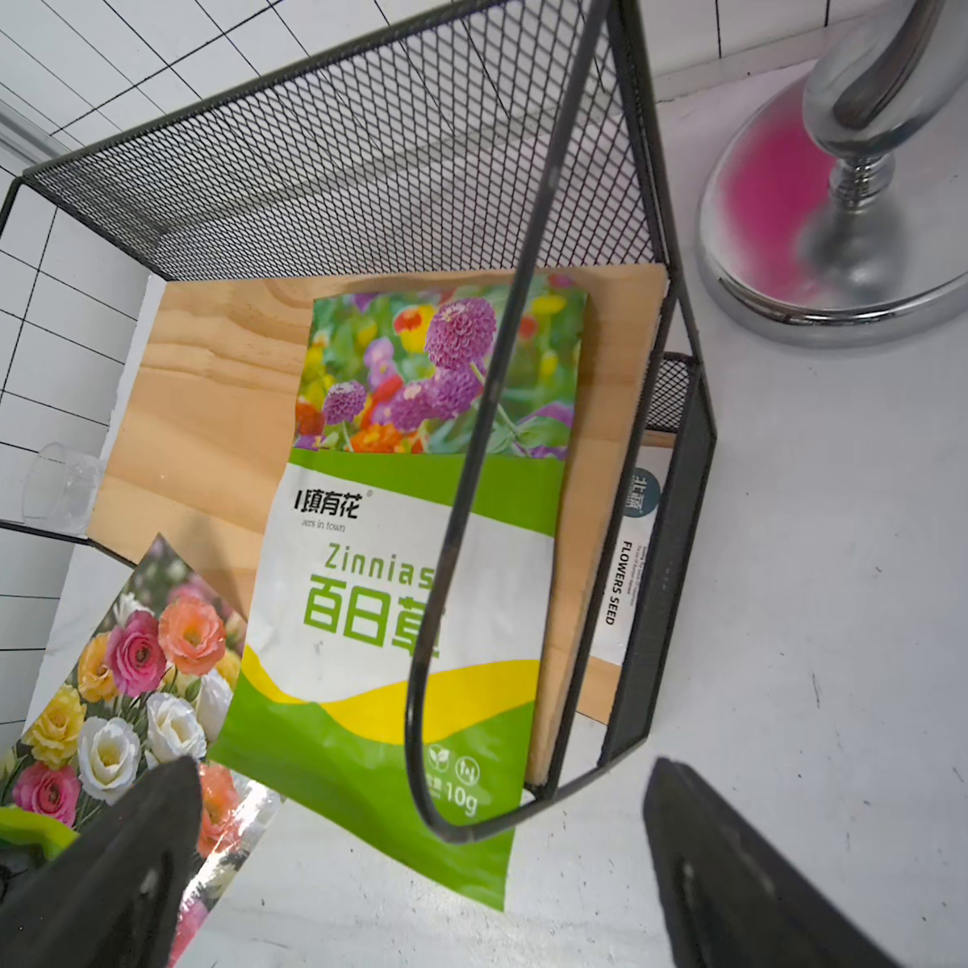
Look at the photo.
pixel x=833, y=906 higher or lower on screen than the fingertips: lower
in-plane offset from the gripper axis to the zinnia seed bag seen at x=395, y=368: left by 1.3 cm, up by 3.3 cm
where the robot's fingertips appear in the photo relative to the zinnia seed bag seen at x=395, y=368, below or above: below
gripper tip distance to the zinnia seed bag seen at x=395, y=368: 14.3 cm
